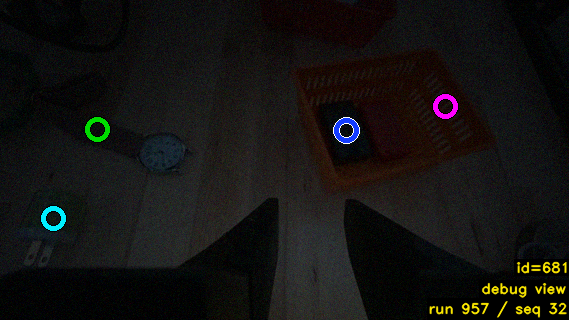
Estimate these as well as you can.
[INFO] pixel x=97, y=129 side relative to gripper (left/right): Left
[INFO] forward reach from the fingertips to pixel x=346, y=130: 17 cm
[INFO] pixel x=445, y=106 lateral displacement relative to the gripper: 14 cm to the right
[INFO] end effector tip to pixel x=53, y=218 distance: 20 cm
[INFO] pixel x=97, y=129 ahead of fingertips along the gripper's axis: 15 cm
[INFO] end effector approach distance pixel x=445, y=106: 18 cm
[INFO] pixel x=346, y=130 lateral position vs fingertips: 5 cm to the right
